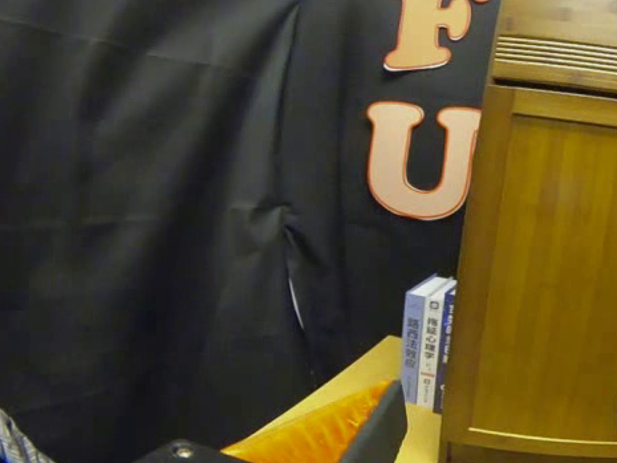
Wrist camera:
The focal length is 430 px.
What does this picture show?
A wooden cabinet stands beside a few upright books on a light wooden surface, in front of a black cloth backdrop with large letters on it.

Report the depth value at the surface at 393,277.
45.6in

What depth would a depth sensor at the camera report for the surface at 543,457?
21.0in

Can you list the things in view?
There is a black cloth with cut-out letters, a wooden cabinet, some books, a light wooden surface, something shiny and orange, and dark gripper parts at the bottom edge.

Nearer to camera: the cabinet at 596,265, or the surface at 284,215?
the cabinet at 596,265

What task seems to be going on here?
The task isn't clear from this photo, though the gripper seems to be near or holding something shiny and orange.

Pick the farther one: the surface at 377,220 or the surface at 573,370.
the surface at 377,220

